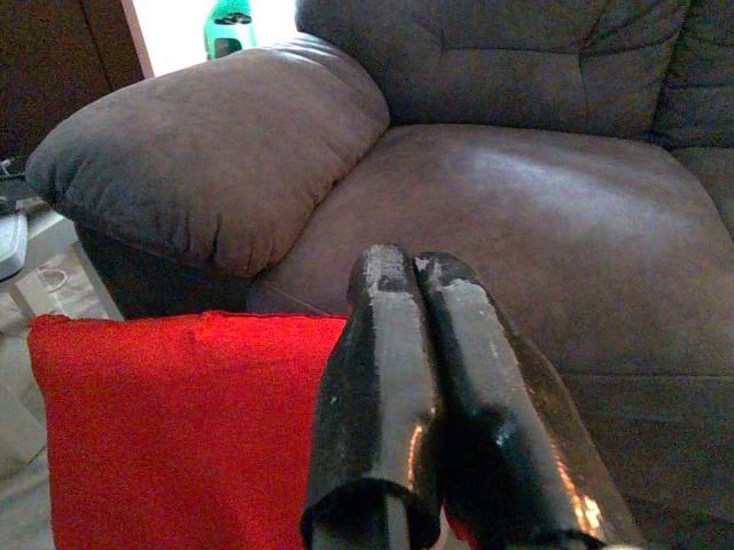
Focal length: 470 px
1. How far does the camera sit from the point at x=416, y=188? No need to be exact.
559 mm.
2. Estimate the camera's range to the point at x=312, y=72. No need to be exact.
674 mm.
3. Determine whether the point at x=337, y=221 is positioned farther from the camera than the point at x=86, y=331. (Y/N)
Y.
